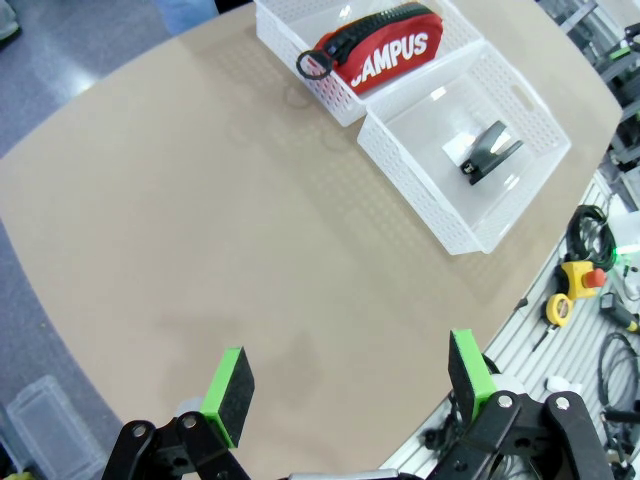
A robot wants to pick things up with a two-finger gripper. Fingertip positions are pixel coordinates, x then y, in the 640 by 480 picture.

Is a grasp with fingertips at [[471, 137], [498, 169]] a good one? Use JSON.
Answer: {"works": true}

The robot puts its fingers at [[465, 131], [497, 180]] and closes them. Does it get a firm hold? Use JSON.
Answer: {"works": true}

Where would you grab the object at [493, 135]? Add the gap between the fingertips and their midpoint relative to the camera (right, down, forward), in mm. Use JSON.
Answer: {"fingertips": [[470, 134], [499, 171]], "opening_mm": 70, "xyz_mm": [240, -138, 487]}

